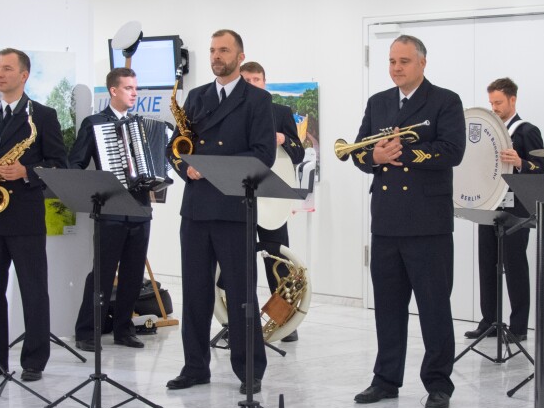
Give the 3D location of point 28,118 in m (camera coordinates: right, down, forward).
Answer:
(-1.39, -0.49, 6.88)

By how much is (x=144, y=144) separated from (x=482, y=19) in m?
3.08

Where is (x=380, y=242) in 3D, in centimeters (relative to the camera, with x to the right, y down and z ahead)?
(57, 20, 620)

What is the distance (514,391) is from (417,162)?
1520 millimetres

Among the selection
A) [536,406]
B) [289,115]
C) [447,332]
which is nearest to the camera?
[536,406]

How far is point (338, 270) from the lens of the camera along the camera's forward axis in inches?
403

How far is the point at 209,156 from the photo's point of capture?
17.0 feet

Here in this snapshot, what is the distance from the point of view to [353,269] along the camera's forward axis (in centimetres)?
1014

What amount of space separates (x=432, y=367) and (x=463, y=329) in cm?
284

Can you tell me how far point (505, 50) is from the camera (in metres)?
8.94

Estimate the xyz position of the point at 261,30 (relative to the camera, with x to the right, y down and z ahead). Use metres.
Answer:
(-0.09, -1.57, 10.80)

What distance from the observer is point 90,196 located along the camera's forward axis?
5.79 metres

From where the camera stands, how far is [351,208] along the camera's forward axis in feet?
33.1

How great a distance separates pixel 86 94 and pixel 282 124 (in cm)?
140

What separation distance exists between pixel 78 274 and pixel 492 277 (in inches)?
113

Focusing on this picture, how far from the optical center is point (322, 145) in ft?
33.6

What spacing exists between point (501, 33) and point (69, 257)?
361cm

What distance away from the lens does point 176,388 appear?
6667 mm

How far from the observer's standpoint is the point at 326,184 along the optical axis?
10.3 m

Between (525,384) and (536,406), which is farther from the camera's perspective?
(525,384)

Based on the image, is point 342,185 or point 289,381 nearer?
point 289,381

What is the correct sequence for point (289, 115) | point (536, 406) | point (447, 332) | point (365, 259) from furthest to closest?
point (365, 259)
point (289, 115)
point (447, 332)
point (536, 406)

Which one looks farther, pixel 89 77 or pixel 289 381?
pixel 89 77
